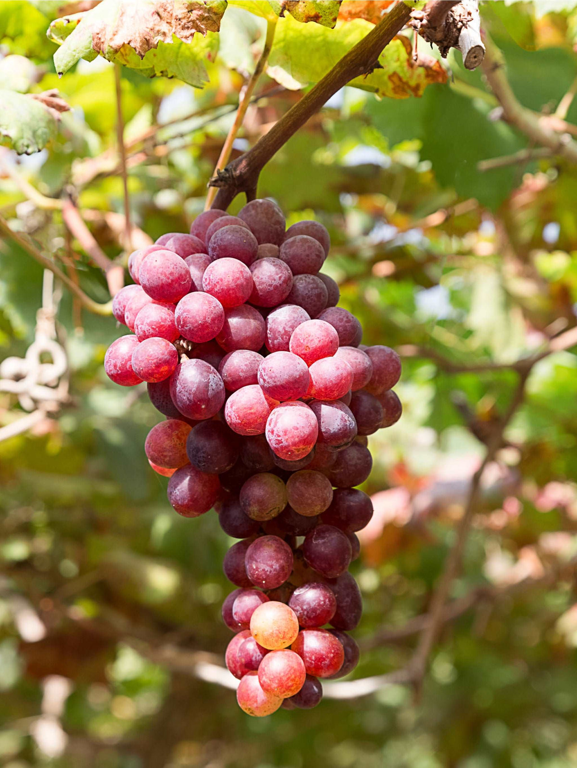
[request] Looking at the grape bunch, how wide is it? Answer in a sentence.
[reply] The estimated width of the grape bunch is 9.9 centimeters.
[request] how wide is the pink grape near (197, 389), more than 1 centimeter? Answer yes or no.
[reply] yes
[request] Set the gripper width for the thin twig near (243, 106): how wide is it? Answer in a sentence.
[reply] A grasp on the thin twig near (243, 106) requires a jaw opening of about 0.4 centimeters.
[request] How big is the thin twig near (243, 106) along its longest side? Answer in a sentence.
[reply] Measured along its longest side, the thin twig near (243, 106) is about 9.4 centimeters.
